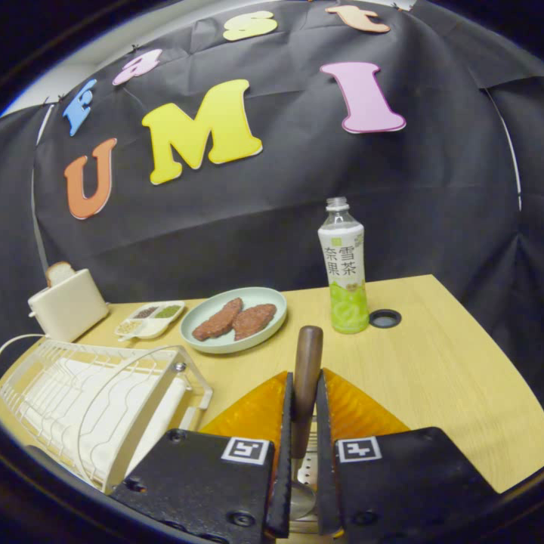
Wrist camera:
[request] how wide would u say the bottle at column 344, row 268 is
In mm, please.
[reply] roughly 50 millimeters
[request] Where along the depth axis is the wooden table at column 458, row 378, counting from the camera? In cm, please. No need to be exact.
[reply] roughly 23 centimeters
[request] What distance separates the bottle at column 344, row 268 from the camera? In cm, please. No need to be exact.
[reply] roughly 31 centimeters
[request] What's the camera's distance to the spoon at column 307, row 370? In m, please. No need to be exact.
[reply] roughly 0.12 meters
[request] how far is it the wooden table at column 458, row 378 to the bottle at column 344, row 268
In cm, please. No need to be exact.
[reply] roughly 22 centimeters
